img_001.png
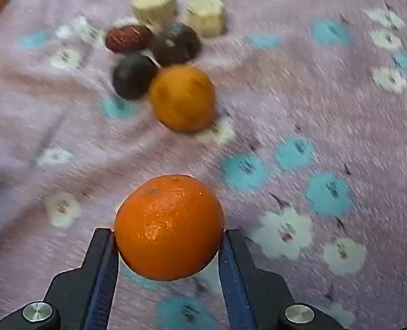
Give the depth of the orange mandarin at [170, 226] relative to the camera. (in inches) 4.2 in.
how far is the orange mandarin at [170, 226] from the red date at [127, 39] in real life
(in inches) 6.0 in.
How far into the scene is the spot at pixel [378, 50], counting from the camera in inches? 8.3 in.
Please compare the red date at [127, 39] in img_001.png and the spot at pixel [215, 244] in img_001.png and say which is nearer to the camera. The spot at pixel [215, 244] in img_001.png.
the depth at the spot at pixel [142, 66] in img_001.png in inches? 7.8 in.
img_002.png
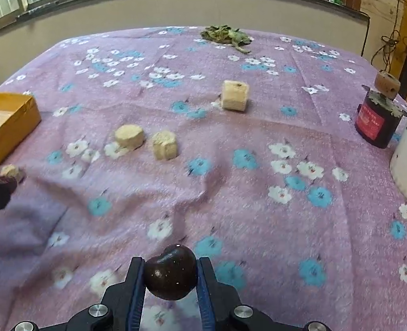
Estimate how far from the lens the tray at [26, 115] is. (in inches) 10.3 in.
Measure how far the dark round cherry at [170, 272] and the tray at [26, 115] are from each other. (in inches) 11.5 in.
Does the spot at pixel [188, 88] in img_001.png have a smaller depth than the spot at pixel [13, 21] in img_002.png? Yep.
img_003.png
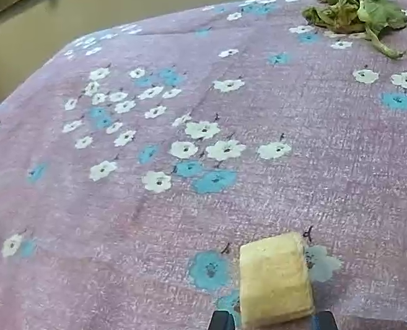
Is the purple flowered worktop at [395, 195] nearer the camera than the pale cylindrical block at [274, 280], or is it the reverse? The pale cylindrical block.
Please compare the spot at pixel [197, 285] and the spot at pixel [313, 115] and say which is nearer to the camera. The spot at pixel [197, 285].
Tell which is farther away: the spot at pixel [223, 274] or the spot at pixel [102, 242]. The spot at pixel [102, 242].
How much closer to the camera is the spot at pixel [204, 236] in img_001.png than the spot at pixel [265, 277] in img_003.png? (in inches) 1.5 in.
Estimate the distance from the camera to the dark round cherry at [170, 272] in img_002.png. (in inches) 4.1 in.
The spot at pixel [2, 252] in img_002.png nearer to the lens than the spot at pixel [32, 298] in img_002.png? Nope.
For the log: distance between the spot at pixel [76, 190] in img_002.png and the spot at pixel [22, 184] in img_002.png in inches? 3.0 in.
